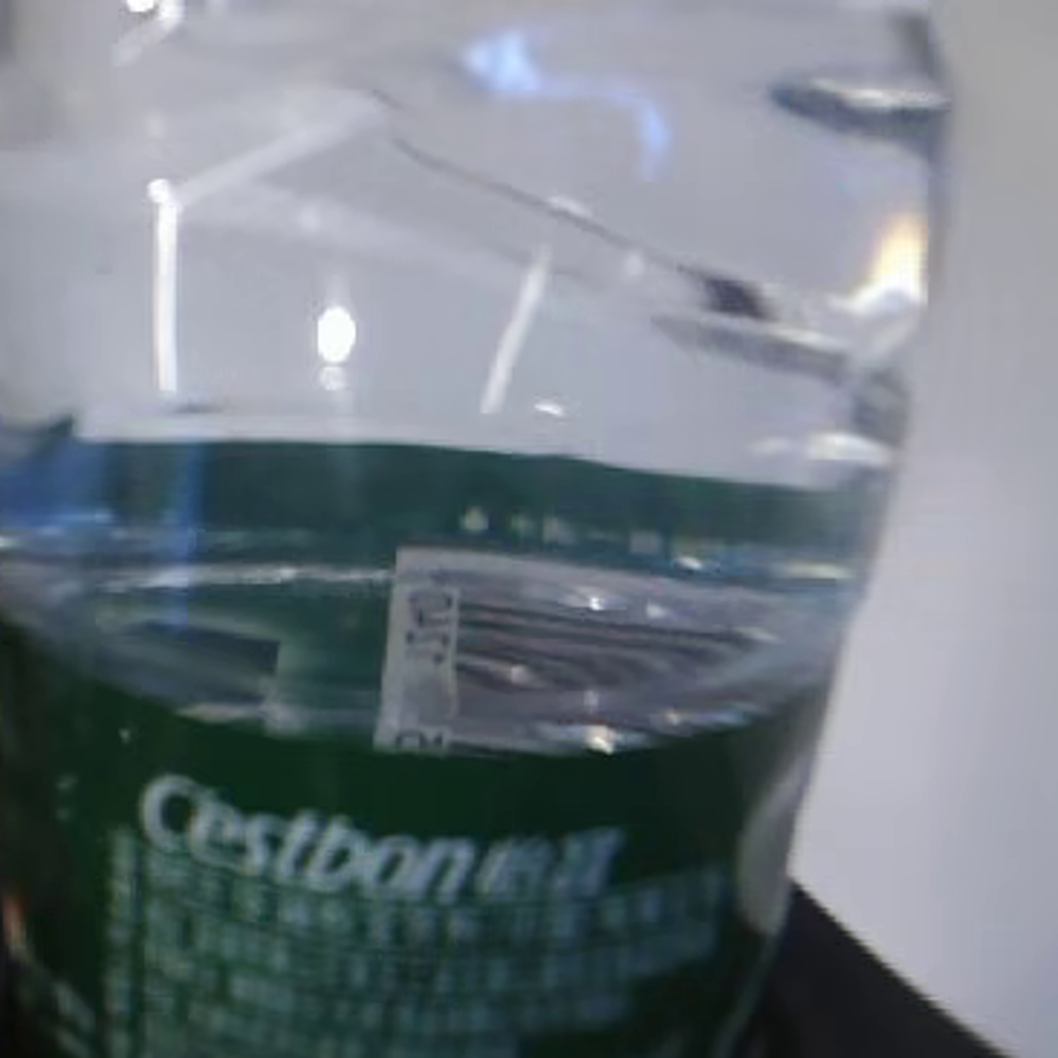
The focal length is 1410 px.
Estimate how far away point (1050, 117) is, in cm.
36.9
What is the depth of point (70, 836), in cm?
7.6
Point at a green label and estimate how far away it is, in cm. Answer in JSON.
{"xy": [388, 1018], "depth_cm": 6.9}
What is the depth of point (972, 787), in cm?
35.3
